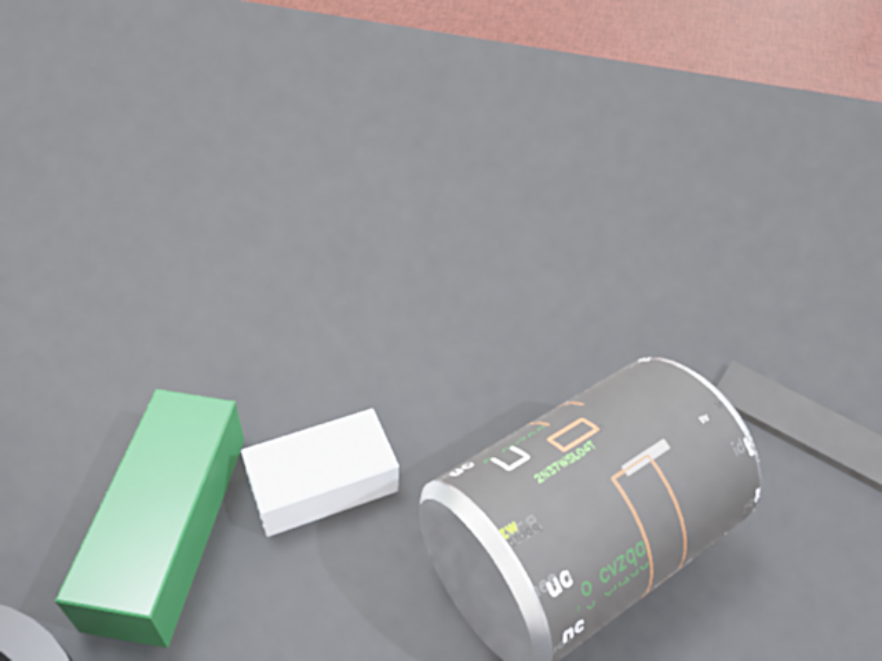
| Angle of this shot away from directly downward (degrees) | 41° |
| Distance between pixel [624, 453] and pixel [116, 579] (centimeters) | 18.2 cm |
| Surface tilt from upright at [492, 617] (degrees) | 0° |
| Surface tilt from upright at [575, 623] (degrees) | 23° |
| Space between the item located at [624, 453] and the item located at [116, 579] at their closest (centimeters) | 8.4 cm |
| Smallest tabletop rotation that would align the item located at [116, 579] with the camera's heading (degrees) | 5° |
